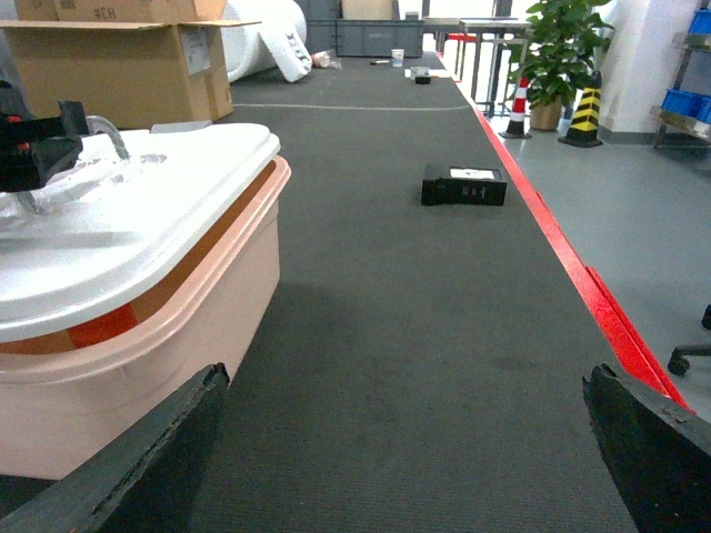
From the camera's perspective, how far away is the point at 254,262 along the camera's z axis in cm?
39.2

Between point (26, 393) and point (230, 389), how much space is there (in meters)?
0.170

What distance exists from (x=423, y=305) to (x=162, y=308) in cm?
31.4

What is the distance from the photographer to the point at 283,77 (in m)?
2.051

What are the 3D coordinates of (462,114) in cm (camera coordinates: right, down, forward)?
(30.0, -48.8, 133.9)

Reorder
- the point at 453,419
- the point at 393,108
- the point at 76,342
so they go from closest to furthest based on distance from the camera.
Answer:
1. the point at 76,342
2. the point at 453,419
3. the point at 393,108

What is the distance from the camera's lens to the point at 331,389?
1.262 ft

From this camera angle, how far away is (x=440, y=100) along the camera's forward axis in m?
1.551

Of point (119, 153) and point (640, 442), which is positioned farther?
point (119, 153)

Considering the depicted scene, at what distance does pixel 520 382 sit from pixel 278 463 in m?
0.217

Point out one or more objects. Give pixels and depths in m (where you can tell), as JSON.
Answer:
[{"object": "capacitor", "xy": [106, 327], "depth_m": 0.212}, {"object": "brown cardboard carton", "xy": [123, 67]}, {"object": "box", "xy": [168, 368], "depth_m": 0.253}]

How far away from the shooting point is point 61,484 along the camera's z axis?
6.9cm

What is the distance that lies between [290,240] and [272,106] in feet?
3.305

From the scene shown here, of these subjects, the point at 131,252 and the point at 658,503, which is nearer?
the point at 658,503

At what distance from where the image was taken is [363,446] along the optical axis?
0.336 metres

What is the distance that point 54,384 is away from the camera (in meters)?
0.201

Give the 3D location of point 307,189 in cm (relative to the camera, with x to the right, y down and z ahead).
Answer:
(-10.2, -15.9, 81.3)

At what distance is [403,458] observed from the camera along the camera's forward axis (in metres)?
0.327
